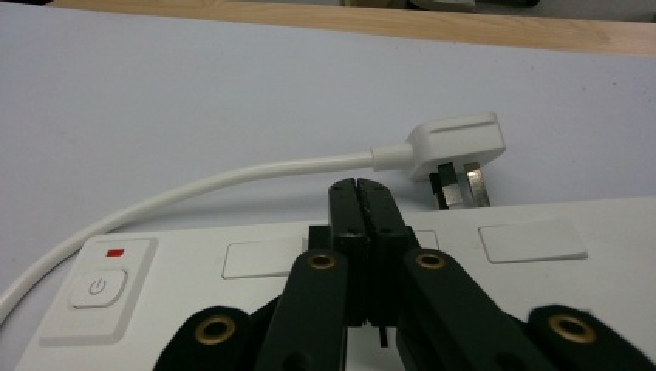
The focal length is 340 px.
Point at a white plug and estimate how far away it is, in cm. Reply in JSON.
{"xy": [461, 141], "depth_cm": 13.2}
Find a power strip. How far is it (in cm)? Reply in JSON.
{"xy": [565, 254], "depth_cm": 10.3}
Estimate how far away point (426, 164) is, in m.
0.137
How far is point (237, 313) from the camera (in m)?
0.060
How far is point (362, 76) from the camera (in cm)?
23.0
